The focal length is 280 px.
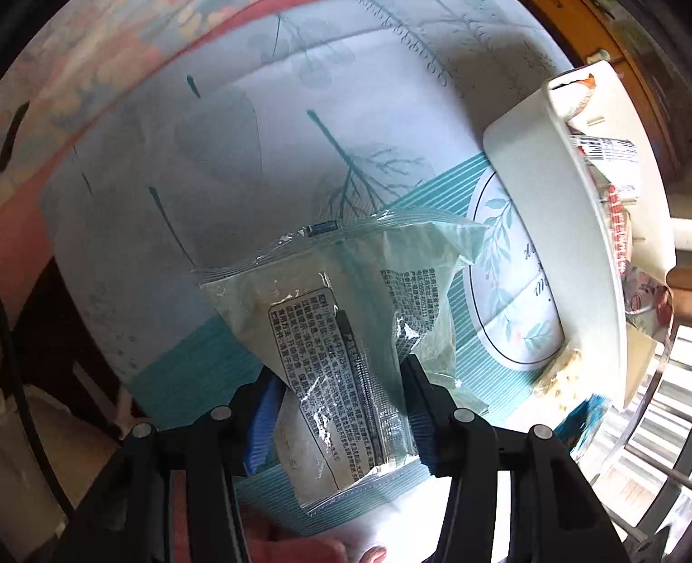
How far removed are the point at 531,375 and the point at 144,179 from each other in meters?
0.326

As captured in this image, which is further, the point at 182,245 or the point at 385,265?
the point at 182,245

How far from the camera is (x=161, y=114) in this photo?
0.127m

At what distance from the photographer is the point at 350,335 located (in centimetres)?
8.3

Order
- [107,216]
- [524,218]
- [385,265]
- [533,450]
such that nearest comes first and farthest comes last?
[533,450]
[385,265]
[107,216]
[524,218]

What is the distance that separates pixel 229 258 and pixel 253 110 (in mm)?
92

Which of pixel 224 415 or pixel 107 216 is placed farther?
pixel 107 216

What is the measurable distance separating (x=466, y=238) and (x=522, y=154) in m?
0.112

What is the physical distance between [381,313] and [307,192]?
95mm

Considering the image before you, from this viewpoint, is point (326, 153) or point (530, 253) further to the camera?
point (530, 253)

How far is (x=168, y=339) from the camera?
0.139 m

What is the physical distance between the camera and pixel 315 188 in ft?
0.494

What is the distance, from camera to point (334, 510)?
168 millimetres

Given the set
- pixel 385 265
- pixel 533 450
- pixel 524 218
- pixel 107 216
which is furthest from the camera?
pixel 524 218

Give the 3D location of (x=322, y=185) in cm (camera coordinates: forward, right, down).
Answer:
(15.1, -1.3, -5.4)

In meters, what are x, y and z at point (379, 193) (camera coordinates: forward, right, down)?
(0.158, 0.020, -0.052)

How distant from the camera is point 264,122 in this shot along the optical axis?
142mm

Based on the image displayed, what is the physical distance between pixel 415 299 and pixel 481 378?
142 millimetres

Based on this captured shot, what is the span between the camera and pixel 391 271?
8.3 cm

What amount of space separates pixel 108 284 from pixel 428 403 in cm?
18.5

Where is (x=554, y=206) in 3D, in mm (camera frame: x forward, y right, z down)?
(141, 138, -51)

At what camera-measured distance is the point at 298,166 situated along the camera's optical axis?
14.8 cm

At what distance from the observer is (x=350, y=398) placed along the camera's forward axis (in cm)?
8.6
